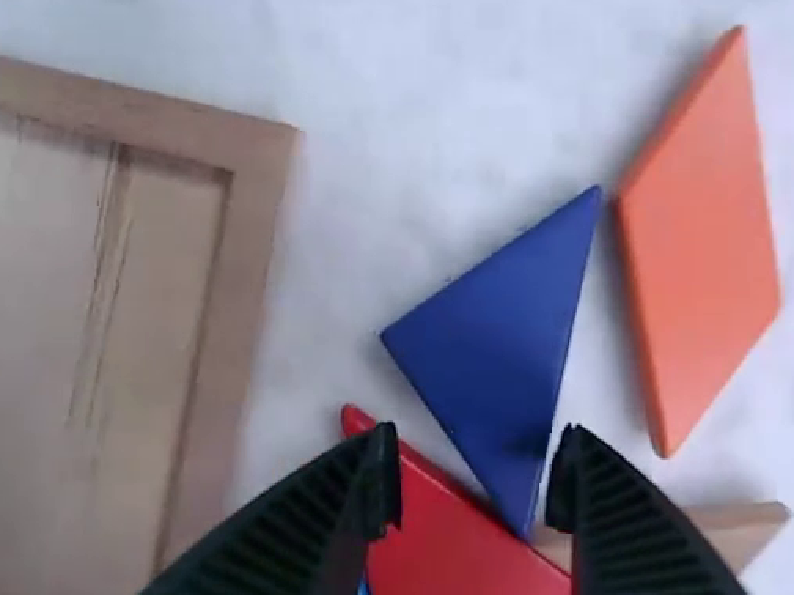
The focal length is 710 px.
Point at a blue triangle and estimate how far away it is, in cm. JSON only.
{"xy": [480, 351], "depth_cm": 12.5}
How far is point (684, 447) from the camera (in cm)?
13.3
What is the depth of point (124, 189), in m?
0.132
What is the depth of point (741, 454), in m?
0.132
